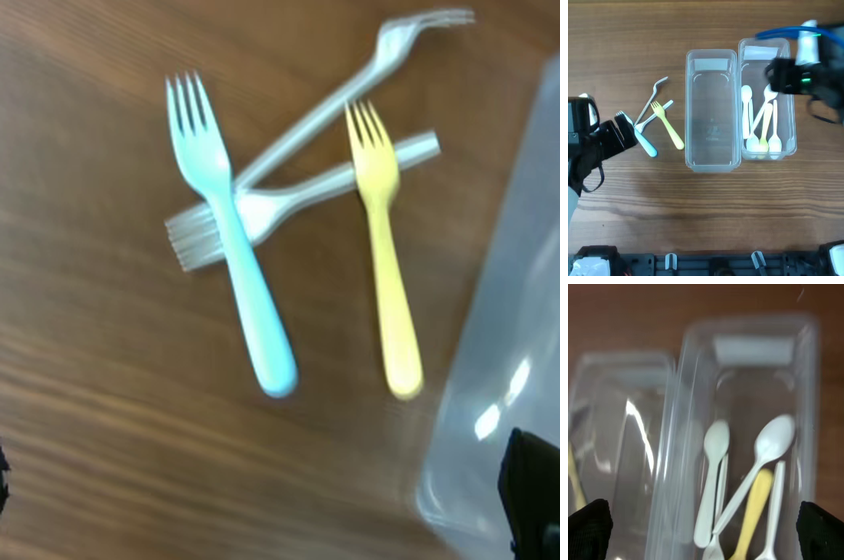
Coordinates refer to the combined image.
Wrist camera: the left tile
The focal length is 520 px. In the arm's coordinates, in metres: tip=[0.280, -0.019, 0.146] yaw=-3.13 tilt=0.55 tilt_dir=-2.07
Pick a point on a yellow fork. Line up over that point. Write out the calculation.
Yellow fork: at (384, 254)
Spot straight below the gripper: (154, 346)
Gap right in the image ≈ 0.121 m
Gap up in the image ≈ 0.048 m
Image right, in the arm's axes = (cos(yaw), sin(yaw)) = (cos(-3.13), sin(-3.13)) = (-1.000, -0.012)
Image up, in the arm's axes = (-sin(yaw), cos(yaw)) = (0.012, -1.000)
Move = gap right × image right + gap up × image up = 0.121 × (-1.000, -0.012) + 0.048 × (0.012, -1.000) = (-0.120, -0.049) m
Goal = tip + move = (0.280, -0.019) + (-0.120, -0.049) = (0.160, -0.068) m
Length of the move = √((-0.120)² + (-0.049)²) = 0.130 m
Already lined up (within 0.02 m)? 0.130 ≥ 0.02, so no
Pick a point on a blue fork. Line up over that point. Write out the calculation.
Blue fork: at (228, 247)
Spot straight below the gripper: (154, 346)
Gap right in the image ≈ 0.034 m
Gap up in the image ≈ 0.048 m
Image right, in the arm's axes = (cos(yaw), sin(yaw)) = (cos(-3.13), sin(-3.13)) = (-1.000, -0.012)
Image up, in the arm's axes = (-sin(yaw), cos(yaw)) = (0.012, -1.000)
Move = gap right × image right + gap up × image up = 0.034 × (-1.000, -0.012) + 0.048 × (0.012, -1.000) = (-0.033, -0.048) m
Goal = tip + move = (0.280, -0.019) + (-0.033, -0.048) = (0.247, -0.067) m
Length of the move = √((-0.033)² + (-0.048)²) = 0.058 m
Already lined up (within 0.02 m)? 0.058 ≥ 0.02, so no
